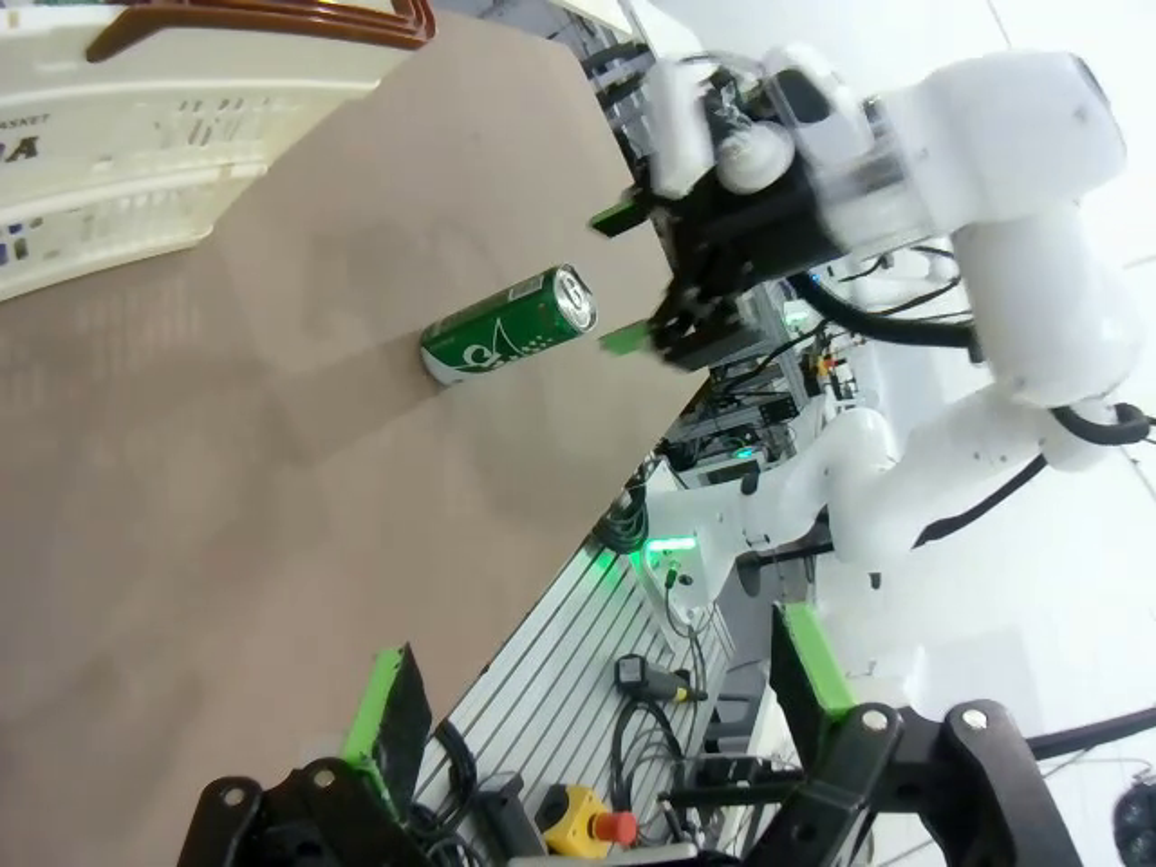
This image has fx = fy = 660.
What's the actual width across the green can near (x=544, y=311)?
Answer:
47 millimetres or so.
